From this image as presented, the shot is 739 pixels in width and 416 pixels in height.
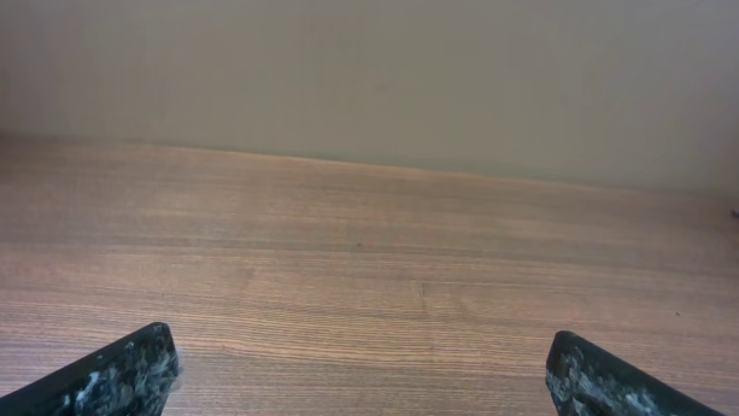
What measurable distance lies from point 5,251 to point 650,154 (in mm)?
870

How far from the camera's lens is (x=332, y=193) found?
52.5 centimetres

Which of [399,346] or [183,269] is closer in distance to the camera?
[399,346]

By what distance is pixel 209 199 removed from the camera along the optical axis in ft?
1.57

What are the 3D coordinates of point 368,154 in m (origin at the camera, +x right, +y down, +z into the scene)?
(-0.002, -0.086, 0.635)

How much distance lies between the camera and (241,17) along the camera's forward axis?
20.71 inches

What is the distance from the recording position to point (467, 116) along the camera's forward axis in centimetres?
60.9

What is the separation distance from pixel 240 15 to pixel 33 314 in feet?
1.38

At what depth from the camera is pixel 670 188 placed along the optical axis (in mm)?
684

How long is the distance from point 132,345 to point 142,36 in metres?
0.58

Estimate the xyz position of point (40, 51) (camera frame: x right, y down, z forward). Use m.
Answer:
(-0.455, -0.217, 0.532)

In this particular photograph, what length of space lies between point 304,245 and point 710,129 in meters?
0.68

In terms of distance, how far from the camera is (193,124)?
23.44 inches

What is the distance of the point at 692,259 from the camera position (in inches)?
18.91

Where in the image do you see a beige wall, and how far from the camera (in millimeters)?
(367, 63), 564 millimeters

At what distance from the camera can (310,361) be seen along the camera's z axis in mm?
293

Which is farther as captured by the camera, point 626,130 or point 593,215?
point 626,130

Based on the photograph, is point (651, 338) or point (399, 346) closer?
point (399, 346)
